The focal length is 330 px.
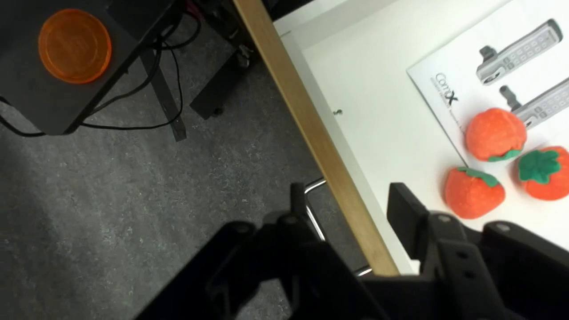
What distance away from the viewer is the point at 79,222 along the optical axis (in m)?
1.132

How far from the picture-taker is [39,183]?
112.4 centimetres

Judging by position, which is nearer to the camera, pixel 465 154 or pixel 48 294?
pixel 465 154

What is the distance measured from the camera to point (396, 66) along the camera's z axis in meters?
0.343

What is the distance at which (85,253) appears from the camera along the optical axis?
45.05 inches

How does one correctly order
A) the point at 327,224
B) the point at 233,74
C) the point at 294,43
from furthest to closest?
the point at 327,224 → the point at 233,74 → the point at 294,43

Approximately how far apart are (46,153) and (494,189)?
1297 mm

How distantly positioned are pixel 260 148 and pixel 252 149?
2.7 cm

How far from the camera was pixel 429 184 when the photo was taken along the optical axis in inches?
14.02

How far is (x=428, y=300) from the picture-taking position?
0.287 ft

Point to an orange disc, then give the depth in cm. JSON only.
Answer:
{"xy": [75, 46], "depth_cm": 29.4}

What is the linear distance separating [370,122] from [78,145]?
1.098m

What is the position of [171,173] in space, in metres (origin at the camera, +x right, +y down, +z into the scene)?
(-0.387, 0.043, 1.103)

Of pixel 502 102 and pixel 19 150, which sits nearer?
pixel 502 102

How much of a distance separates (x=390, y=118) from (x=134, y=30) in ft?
0.874

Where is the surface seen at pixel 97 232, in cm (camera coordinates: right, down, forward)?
(-65.4, 25.1, 113.4)

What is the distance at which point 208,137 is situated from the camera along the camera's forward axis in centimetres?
108.4

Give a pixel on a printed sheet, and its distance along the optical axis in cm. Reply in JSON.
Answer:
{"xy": [449, 75], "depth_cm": 34.0}

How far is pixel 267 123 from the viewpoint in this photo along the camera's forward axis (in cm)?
107.1

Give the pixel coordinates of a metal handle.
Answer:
(314, 221)
